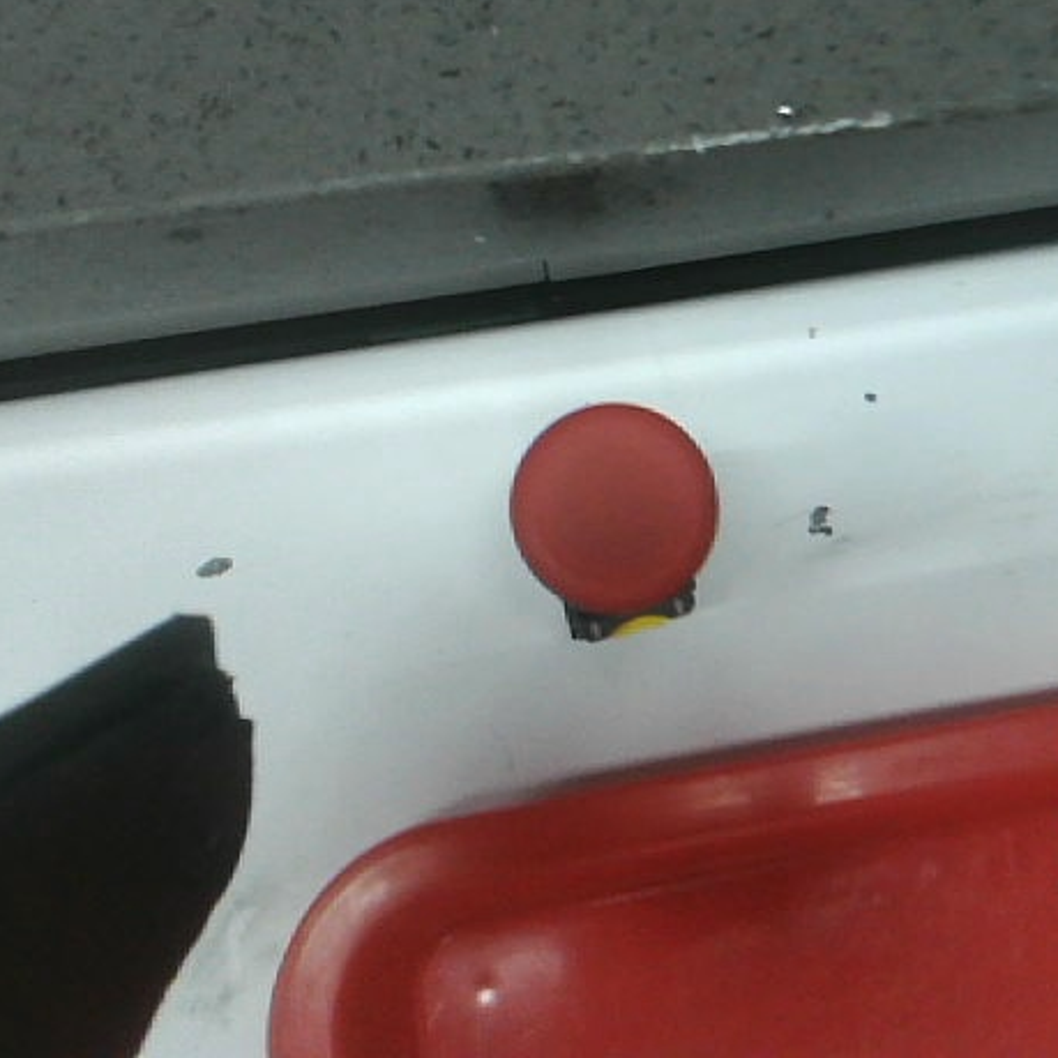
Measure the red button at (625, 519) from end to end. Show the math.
Actual span ≈ 3.9 cm
Edges: (541, 435), (688, 582)
Apparent span = sqrt((688 - 541)^2 + (582 - 435)^2) = 208 px
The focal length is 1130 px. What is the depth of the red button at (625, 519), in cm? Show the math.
Depth = focal length * actual span / apparent span = 1130 * 3.9 / 208 = 21.2 cm
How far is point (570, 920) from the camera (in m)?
0.256
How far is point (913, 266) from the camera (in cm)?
30.7
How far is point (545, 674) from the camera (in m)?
0.268
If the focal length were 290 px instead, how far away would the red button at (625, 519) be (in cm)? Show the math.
Depth = focal length * actual span / apparent span = 290 * 3.9 / 208 = 5.4 cm
